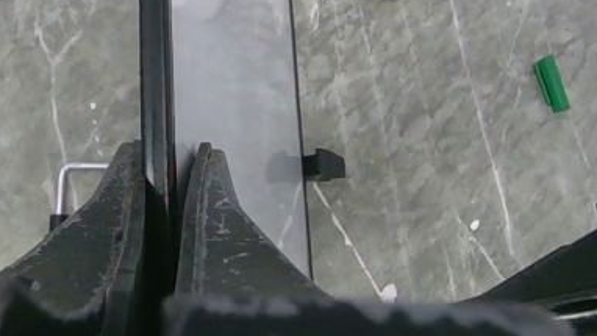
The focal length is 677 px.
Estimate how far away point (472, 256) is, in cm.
44.3
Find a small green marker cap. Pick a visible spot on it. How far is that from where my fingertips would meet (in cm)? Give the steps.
Where the fingertips would meet: pixel (179, 161), depth ≈ 14.9 cm
Small green marker cap: pixel (551, 83), depth ≈ 48.6 cm
Forward = object depth - fingertip depth = 48.6 - 14.9 = 33.7 cm
Right of the fingertips ≈ 25.5 cm
Down from the fingertips ≈ -1.7 cm
Distance = √(forward² + right² + down²) = √(33.7² + 25.5² + (-1.7)²) = 42.3 cm
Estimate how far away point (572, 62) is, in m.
0.505
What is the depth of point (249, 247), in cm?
8.9
